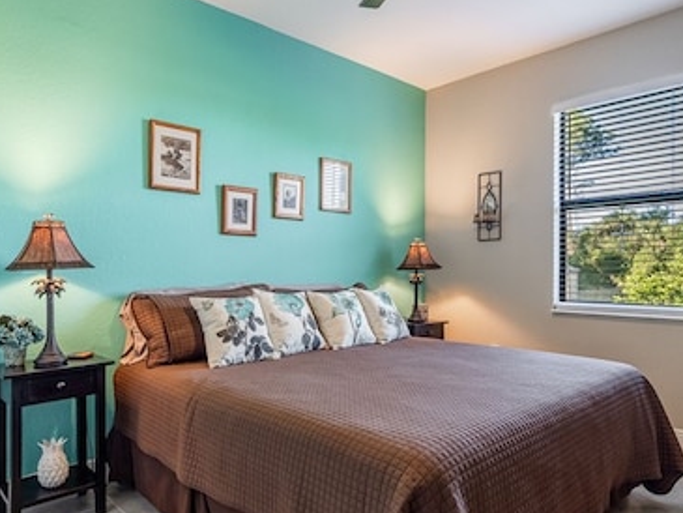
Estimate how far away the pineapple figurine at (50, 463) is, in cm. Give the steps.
Edge pixels: (52, 437), (52, 489)
Real span ≈ 23.3 cm
Span in the image = 489 − 437 = 52 px
Focal length ≈ 510 px
Distance from the camera = focal length × real span / span in the image = 510 × 23.3 / 52 = 228.5 cm
